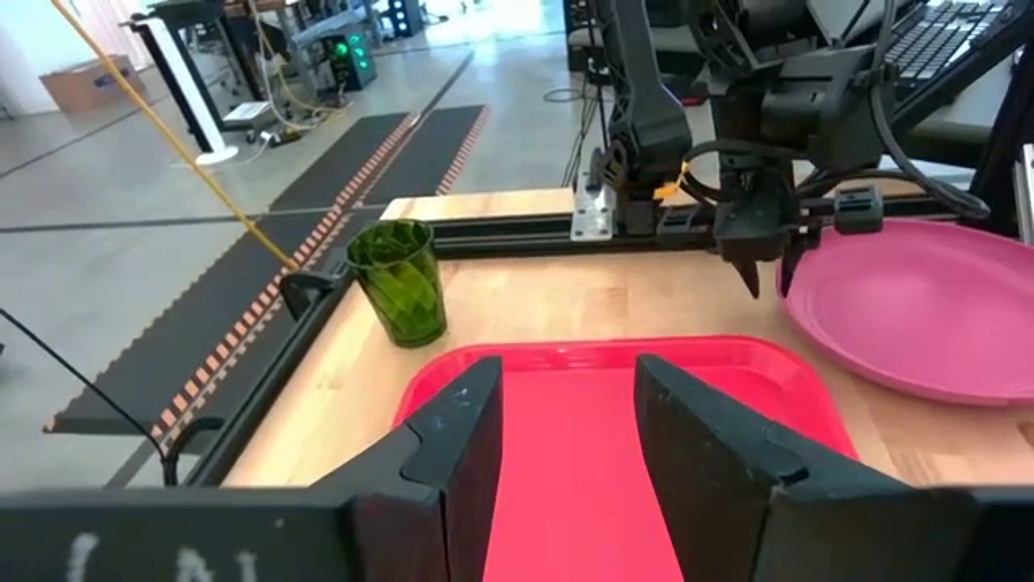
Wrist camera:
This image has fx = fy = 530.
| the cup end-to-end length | 13.0 centimeters |
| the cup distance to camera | 54.3 centimeters |
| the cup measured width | 7.2 centimeters |
